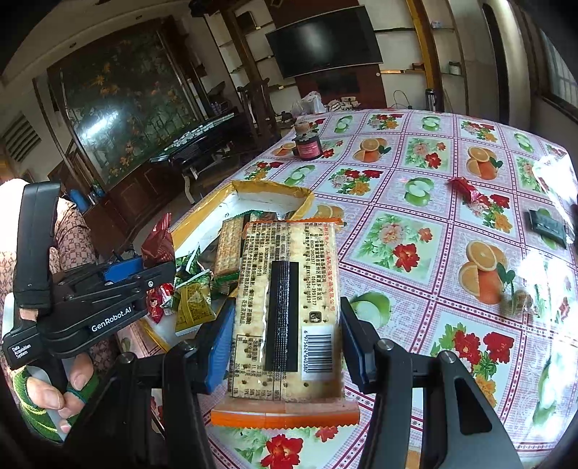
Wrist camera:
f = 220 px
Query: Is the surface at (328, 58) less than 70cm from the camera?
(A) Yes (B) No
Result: B
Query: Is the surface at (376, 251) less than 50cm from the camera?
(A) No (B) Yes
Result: B
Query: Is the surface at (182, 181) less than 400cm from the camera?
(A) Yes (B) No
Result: A
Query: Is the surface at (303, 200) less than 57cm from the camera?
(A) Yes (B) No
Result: A
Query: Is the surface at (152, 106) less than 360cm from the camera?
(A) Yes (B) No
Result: A
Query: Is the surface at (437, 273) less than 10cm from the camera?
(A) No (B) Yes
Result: A
